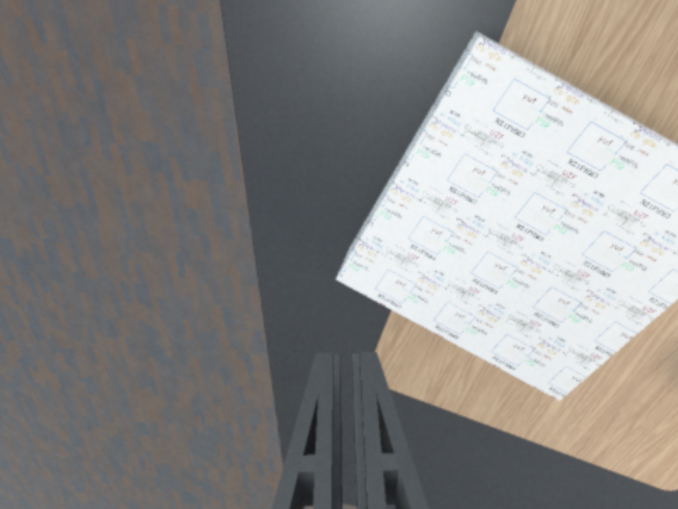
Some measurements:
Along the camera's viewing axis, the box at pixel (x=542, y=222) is 13.6 inches out.
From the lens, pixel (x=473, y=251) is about 14.7 inches away.
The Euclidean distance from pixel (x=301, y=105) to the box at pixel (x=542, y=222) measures 9.3 inches.
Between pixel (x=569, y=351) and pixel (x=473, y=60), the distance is 10.4 inches.
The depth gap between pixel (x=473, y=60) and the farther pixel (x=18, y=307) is 66.9 inches.
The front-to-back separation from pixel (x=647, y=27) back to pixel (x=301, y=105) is 3.6 inches.
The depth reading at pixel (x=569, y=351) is 15.7 inches.
